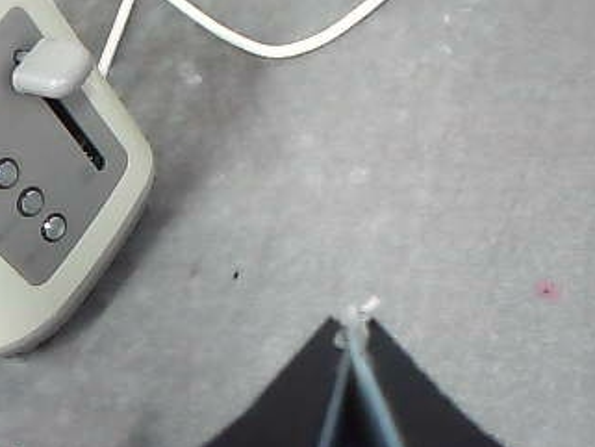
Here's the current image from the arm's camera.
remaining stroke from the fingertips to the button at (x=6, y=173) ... 22.9 cm
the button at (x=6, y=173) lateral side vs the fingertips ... left
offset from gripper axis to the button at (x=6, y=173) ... 15.7 cm to the left / 6.2 cm down
